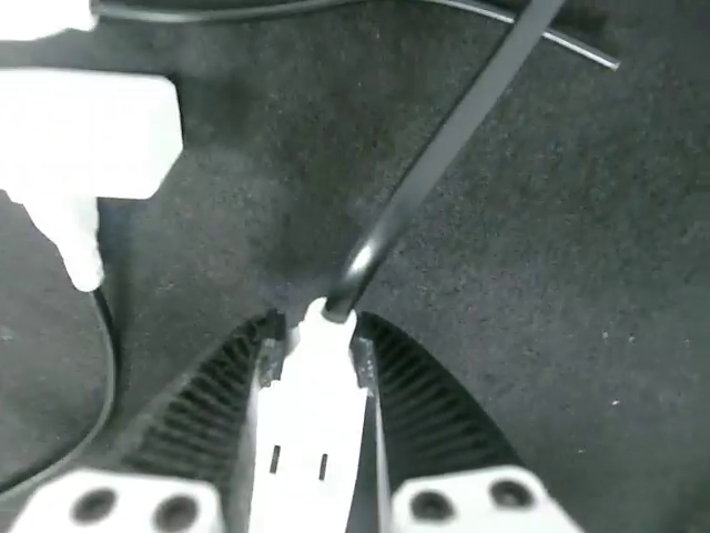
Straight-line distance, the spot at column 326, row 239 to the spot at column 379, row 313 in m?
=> about 0.034m
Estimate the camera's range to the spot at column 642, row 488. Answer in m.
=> about 0.230m
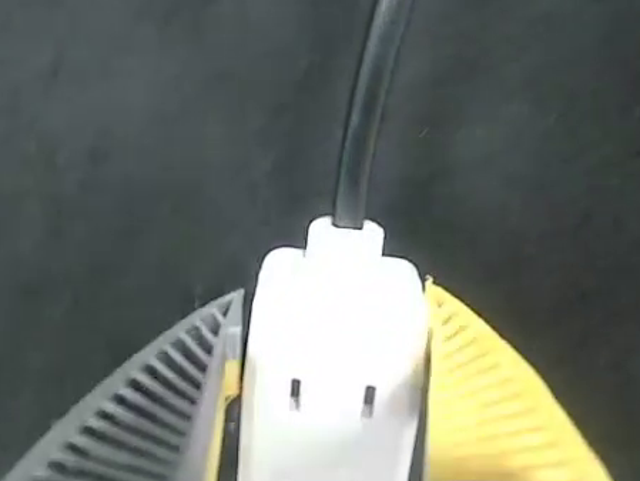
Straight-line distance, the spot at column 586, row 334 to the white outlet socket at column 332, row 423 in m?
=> about 0.078m
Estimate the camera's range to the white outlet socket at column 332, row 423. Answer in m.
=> about 0.118m
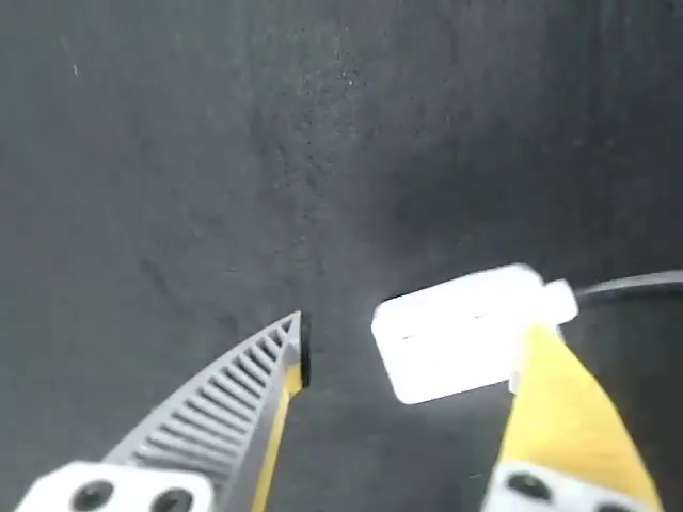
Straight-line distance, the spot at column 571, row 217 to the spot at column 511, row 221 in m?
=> about 0.017m
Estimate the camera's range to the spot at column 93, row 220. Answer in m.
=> about 0.168m
